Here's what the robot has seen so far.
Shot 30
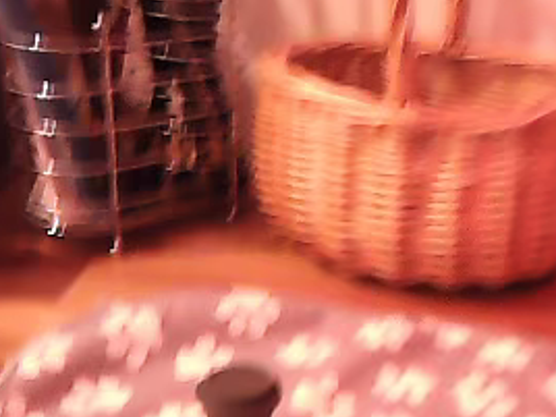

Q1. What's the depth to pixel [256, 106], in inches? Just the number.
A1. 23.4

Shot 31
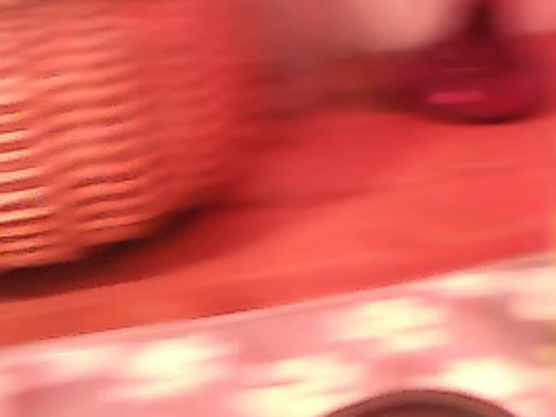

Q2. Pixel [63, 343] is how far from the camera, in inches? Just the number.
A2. 12.7

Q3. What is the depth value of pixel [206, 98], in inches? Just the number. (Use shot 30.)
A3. 24.3

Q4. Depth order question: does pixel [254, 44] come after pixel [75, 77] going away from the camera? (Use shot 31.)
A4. Yep

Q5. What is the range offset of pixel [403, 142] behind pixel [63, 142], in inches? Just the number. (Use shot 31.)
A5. 4.7

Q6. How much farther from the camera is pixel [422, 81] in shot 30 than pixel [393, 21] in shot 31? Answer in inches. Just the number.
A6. 5.1

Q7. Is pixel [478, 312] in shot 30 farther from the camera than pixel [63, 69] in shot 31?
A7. Yep

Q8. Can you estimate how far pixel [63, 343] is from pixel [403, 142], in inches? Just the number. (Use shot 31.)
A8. 7.5

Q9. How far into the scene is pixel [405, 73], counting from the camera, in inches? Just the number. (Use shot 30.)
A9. 21.2

